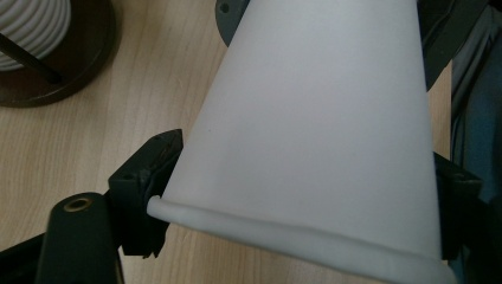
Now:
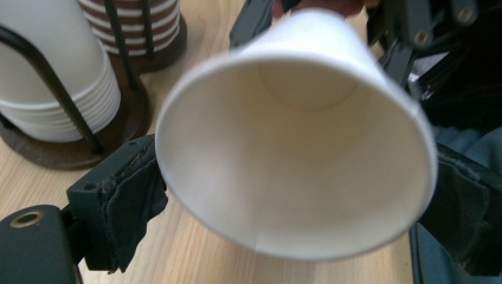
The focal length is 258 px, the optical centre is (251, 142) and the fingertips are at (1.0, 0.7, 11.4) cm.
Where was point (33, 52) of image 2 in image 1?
out of view
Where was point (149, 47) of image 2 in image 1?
out of view
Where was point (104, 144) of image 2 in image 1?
[61, 72]
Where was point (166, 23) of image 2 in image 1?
out of view
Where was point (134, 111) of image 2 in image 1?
[93, 19]
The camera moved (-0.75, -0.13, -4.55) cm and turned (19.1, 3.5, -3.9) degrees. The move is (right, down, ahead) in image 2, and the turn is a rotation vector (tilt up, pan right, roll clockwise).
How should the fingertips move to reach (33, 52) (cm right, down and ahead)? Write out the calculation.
Same point in image 1: out of view, so can't triangulate
Estimated depth: about 10.5 cm
Right of the camera = (x - centre x) * depth / focal length = (33 - 251) * 10.5 / 258 = -8.9 cm
Down from the camera = (y - centre y) * depth / focal length = (52 - 142) * 10.5 / 258 = -3.7 cm
From the fingertips = (right, down, depth) - fingertips = (-8.9, -3.7, 10.5) - (1.0, 0.7, 11.4) = (-9.9, -4.4, -0.9) cm
If I closed now, would that point be between the fingertips? no
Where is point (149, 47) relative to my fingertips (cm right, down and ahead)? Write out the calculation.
Same point in image 1: out of view, so can't triangulate
Estimated depth: about 23.2 cm
Right of the camera = (x - centre x) * depth / focal length = (149 - 251) * 23.2 / 258 = -9.2 cm
Down from the camera = (y - centre y) * depth / focal length = (47 - 142) * 23.2 / 258 = -8.5 cm
From the fingertips = (right, down, depth) - fingertips = (-9.2, -8.5, 23.2) - (1.0, 0.7, 11.4) = (-10.2, -9.2, 11.8) cm
If I closed now, would that point be between the fingertips? no
